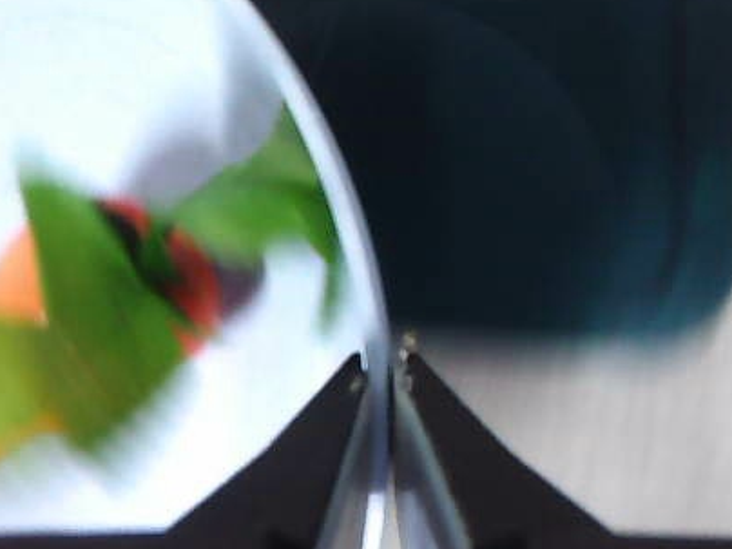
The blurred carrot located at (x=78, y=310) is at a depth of 18.3 centimetres.
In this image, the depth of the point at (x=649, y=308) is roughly 18.9 centimetres.
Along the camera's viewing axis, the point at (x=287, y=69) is 13.0 centimetres out.
